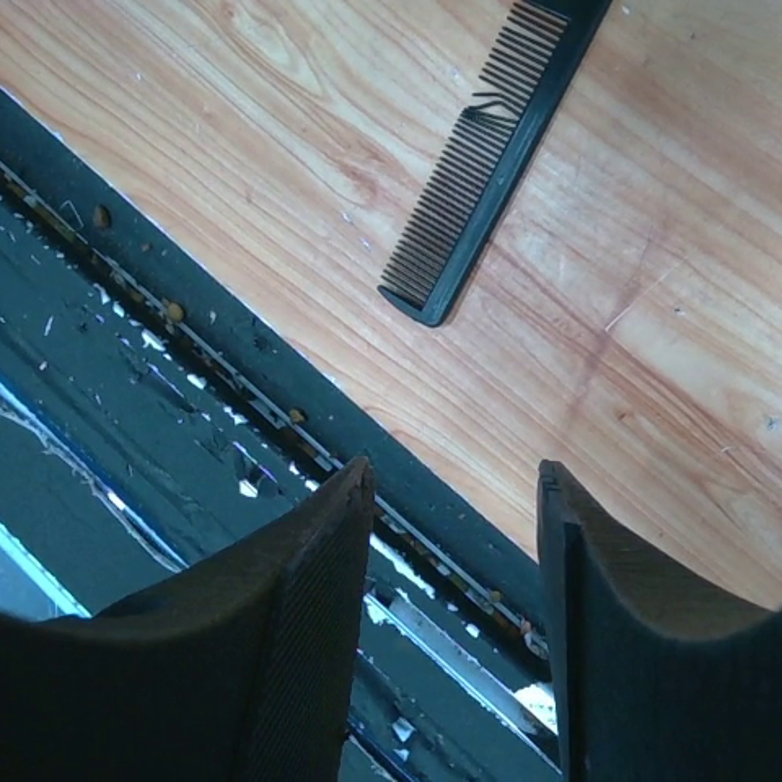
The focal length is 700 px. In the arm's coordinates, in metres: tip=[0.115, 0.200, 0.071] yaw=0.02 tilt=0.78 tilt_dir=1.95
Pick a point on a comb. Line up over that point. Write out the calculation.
Comb: at (528, 48)
Going straight down, the gripper lands at: (536, 424)
Gap right in the image ~ -0.003 m
Gap up in the image ~ 0.104 m
Image right, in the arm's axes = (cos(yaw), sin(yaw)) = (cos(0.02), sin(0.02)) = (1.000, 0.020)
Image up, in the arm's axes = (-sin(yaw), cos(yaw)) = (-0.020, 1.000)
Move = gap right * image right + gap up * image up = -0.003 * (1.000, 0.020) + 0.104 * (-0.020, 1.000) = (-0.005, 0.104) m
New position = tip + move = (0.115, 0.200) + (-0.005, 0.104) = (0.110, 0.304) m
Length of the move = sqrt((-0.005)**2 + 0.104**2) = 0.104 m
Lined up to begin with (within 0.02 m)? 0.104 >= 0.02, so no
